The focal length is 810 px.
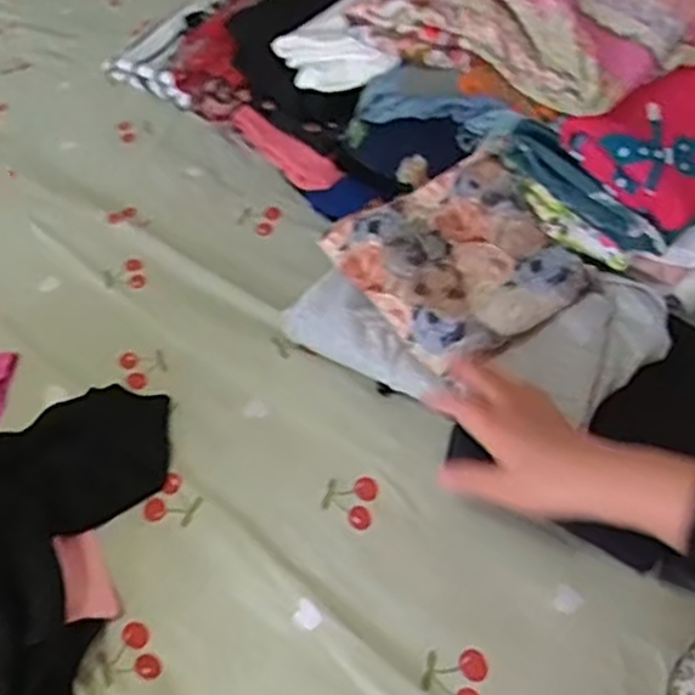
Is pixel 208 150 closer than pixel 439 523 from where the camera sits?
No

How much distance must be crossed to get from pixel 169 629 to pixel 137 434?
6.66 inches

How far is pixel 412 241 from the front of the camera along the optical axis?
0.700 metres

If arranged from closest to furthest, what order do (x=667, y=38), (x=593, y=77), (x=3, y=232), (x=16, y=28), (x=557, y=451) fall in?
1. (x=557, y=451)
2. (x=593, y=77)
3. (x=667, y=38)
4. (x=3, y=232)
5. (x=16, y=28)

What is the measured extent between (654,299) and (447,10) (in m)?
0.293

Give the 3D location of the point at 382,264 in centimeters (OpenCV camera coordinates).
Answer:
(2.9, -7.1, 69.7)

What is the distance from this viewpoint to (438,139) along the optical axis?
0.767 meters

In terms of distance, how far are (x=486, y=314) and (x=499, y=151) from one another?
0.181 meters

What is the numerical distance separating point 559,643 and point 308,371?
306 millimetres

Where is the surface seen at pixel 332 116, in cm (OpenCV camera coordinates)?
(-1.6, -22.9, 80.9)

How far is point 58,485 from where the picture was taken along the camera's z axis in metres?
0.614

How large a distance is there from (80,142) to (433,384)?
1.991 ft

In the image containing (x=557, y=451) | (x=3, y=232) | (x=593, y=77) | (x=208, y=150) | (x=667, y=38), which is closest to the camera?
(x=557, y=451)

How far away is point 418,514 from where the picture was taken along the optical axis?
635 millimetres

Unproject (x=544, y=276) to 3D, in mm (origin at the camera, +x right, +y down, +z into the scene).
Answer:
(164, -59, 690)

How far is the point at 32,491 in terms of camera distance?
0.595 m

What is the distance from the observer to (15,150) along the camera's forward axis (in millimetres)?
995

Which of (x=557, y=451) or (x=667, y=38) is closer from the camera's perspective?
(x=557, y=451)

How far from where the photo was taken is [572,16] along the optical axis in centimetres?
61.5

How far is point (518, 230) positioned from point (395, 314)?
0.432ft

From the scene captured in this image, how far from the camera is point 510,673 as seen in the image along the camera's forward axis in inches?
21.89

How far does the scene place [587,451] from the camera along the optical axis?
0.534 metres

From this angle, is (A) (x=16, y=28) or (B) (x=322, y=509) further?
(A) (x=16, y=28)
